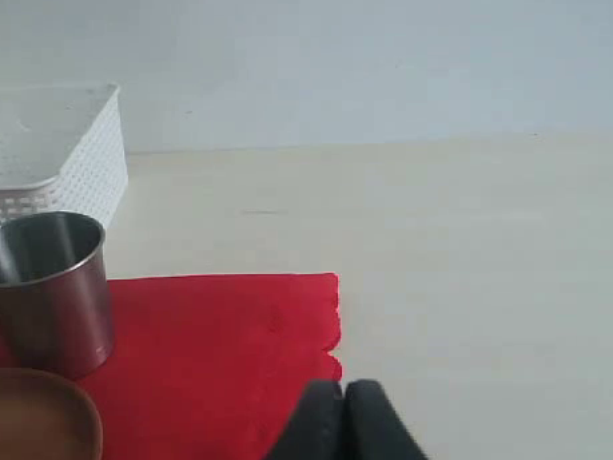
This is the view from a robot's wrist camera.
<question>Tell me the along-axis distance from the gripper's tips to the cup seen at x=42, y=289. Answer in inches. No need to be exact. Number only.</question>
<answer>9</answer>
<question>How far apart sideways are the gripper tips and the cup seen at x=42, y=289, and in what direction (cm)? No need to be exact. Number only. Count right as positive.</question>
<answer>-16</answer>
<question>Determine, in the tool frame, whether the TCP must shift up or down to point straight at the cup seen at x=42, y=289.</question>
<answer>down</answer>
